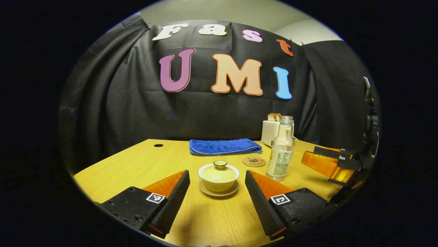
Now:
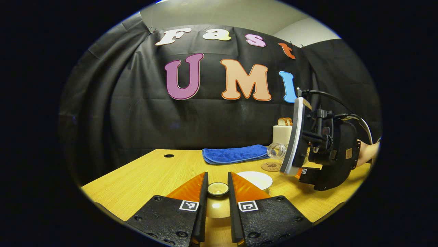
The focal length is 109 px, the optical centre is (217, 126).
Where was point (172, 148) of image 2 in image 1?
[163, 138]
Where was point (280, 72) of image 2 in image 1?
[274, 68]
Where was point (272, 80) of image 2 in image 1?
[265, 75]
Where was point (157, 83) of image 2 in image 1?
[151, 76]
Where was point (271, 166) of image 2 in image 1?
[252, 161]
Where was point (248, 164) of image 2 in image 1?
[230, 157]
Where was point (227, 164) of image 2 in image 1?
[210, 156]
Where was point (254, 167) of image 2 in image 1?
[235, 161]
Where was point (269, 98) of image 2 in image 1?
[260, 93]
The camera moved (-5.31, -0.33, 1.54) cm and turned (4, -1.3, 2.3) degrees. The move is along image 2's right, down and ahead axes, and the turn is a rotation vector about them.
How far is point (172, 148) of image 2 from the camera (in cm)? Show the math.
Match in image 1: (163, 138)
Lens distortion: too large to triangulate
Estimated depth ~ 62.9 cm
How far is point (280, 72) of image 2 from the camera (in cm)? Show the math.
Match in image 1: (274, 68)
Lens distortion: too large to triangulate
Estimated depth ~ 65.2 cm
